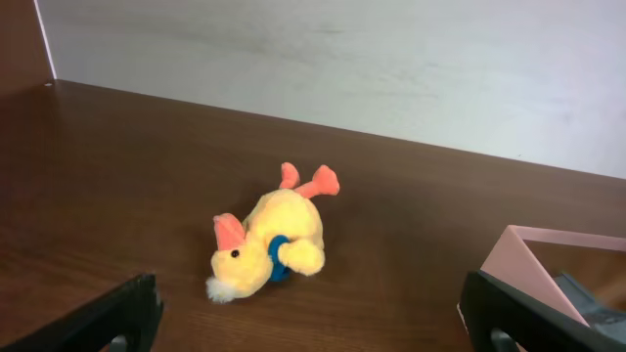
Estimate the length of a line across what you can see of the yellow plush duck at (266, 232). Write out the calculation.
Actual size ≈ 9.6 cm
Edge pixels: (214, 227), (322, 239)
Size in pixels = √((322 − 214)² + (239 − 227)²) = 109 px
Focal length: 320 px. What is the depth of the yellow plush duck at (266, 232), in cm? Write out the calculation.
Distance = focal length × actual size / size in pixels = 320 × 9.6 / 109 = 28.2 cm
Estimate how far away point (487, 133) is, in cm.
59.9
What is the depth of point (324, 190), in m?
0.39
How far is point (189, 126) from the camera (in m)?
0.53
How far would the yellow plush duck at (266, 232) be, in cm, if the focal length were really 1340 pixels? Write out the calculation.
Distance = focal length × actual size / size in pixels = 1340 × 9.6 / 109 = 118.0 cm
